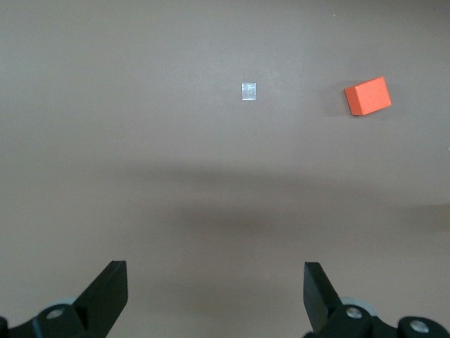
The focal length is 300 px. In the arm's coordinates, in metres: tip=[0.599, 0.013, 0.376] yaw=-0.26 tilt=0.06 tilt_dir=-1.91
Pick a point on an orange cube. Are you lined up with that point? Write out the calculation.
Orange cube: at (368, 97)
Going straight down, the gripper lands at: (230, 157)
Offset right in the image: about 0.225 m
Offset up in the image: about 0.100 m
Image right, in the arm's axes = (cos(yaw), sin(yaw)) = (cos(-0.26), sin(-0.26)) = (0.966, -0.257)
Image up, in the arm's axes = (-sin(yaw), cos(yaw)) = (0.257, 0.966)
Move = offset right * image right + offset up * image up = 0.225 * (0.966, -0.257) + 0.100 * (0.257, 0.966) = (0.243, 0.039) m
Goal = tip + move = (0.599, 0.013) + (0.243, 0.039) = (0.842, 0.052) m
Distance to move = sqrt(0.243^2 + 0.039^2) = 0.246 m
Lined up (within 0.02 m)? 0.246 >= 0.02, so no
